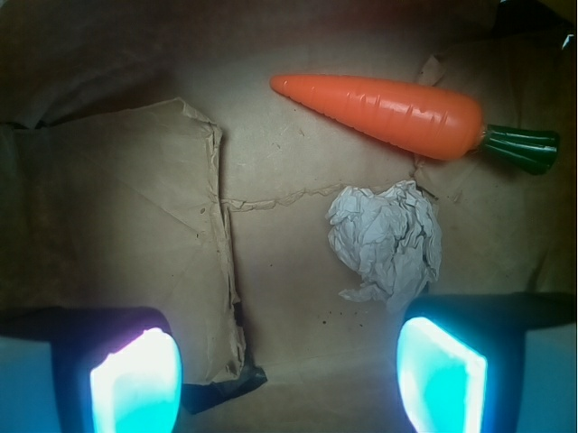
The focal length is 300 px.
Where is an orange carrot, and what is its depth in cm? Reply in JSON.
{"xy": [432, 122], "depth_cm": 12.2}
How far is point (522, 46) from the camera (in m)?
0.131
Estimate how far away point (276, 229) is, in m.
0.163
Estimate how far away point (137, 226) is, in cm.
17.3
